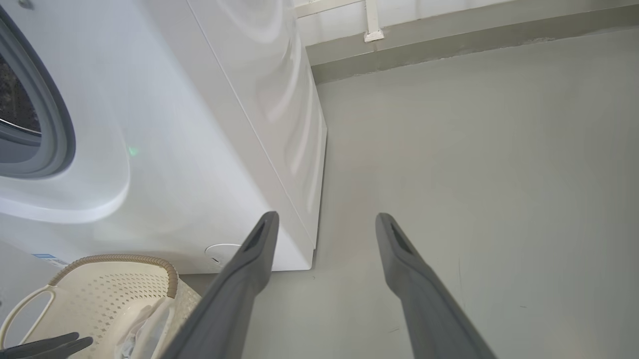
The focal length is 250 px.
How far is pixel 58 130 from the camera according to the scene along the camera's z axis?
0.782 ft

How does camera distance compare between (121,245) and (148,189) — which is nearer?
(148,189)

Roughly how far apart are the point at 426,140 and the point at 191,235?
518 mm

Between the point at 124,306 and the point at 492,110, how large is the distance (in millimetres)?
911

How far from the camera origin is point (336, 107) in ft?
2.586

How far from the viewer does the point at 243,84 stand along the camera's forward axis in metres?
0.253

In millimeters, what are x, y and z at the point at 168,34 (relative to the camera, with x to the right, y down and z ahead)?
(-103, -98, 164)

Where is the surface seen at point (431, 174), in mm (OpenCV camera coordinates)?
(230, -8, 508)

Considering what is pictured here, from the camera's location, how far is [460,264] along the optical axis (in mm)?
374

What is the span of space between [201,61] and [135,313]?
20.18 inches

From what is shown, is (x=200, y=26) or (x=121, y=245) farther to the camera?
(x=121, y=245)

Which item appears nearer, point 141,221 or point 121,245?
point 141,221

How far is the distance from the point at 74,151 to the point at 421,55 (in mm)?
906

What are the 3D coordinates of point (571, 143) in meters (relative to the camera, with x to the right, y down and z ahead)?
(0.496, -0.069, 0.466)

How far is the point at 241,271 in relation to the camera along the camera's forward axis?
2.86 inches

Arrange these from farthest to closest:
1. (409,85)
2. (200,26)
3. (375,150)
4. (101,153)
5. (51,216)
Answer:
(409,85) → (375,150) → (51,216) → (101,153) → (200,26)

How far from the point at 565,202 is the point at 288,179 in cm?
45.2

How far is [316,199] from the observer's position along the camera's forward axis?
49.4 cm

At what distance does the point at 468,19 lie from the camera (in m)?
0.821

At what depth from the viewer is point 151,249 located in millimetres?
391

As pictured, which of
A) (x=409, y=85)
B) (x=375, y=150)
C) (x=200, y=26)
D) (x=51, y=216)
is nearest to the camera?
(x=200, y=26)

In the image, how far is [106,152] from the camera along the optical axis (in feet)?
0.843

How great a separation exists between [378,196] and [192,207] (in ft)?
1.127
